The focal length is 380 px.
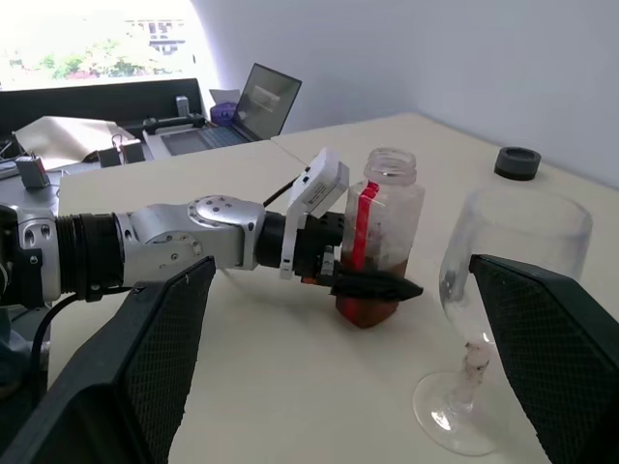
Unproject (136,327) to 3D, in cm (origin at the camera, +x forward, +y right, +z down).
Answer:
(6.5, -2.9, 1.6)

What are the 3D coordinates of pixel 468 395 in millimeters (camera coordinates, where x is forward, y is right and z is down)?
(249, 107, 107)

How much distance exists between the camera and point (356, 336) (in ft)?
1.060

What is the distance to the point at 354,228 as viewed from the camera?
0.953 feet

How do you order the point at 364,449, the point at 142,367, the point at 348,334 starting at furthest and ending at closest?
the point at 348,334 → the point at 364,449 → the point at 142,367

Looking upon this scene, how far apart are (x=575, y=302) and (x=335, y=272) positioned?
22.8 centimetres

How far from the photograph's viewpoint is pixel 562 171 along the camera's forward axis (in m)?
0.606

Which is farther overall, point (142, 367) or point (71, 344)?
point (71, 344)

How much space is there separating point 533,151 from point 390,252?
17.52 inches

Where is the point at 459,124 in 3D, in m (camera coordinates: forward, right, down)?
(0.750, 0.306, -0.216)

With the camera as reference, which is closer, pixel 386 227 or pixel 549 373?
pixel 549 373

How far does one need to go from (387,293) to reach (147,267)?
0.182m

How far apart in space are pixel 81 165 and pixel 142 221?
1.248 m

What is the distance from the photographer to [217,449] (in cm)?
24.5

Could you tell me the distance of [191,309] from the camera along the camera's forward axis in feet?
0.275

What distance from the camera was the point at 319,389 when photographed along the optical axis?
283 mm

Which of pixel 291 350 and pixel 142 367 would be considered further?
pixel 291 350

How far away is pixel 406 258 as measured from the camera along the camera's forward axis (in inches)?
12.13

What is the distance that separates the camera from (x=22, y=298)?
0.238m

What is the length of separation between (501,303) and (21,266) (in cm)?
26.7

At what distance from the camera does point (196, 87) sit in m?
1.507

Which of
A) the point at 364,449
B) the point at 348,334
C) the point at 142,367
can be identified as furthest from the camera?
the point at 348,334

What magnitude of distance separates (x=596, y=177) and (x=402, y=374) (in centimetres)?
50.6
